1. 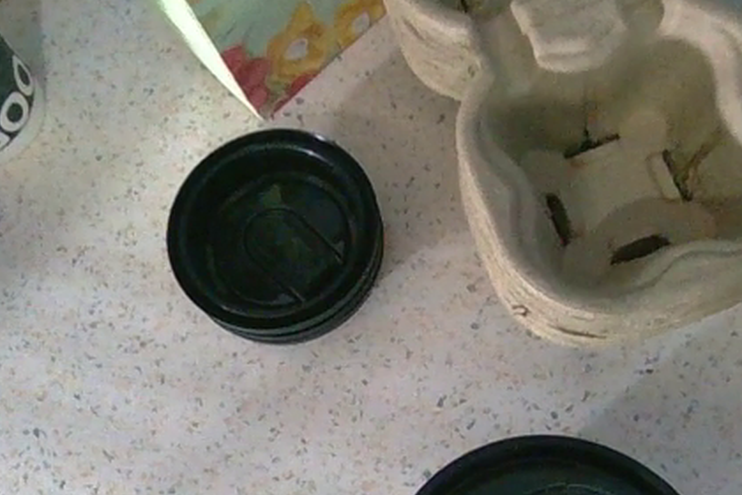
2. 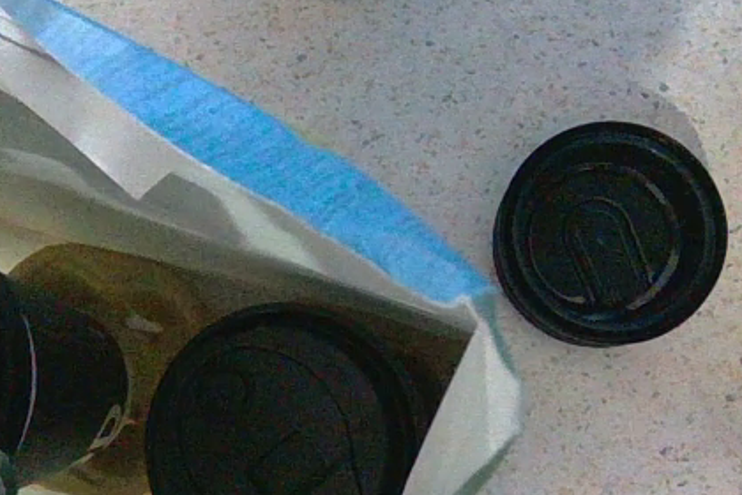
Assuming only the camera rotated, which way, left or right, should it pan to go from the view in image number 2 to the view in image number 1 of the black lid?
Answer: Right.
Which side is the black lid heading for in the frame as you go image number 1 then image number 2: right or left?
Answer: Right.
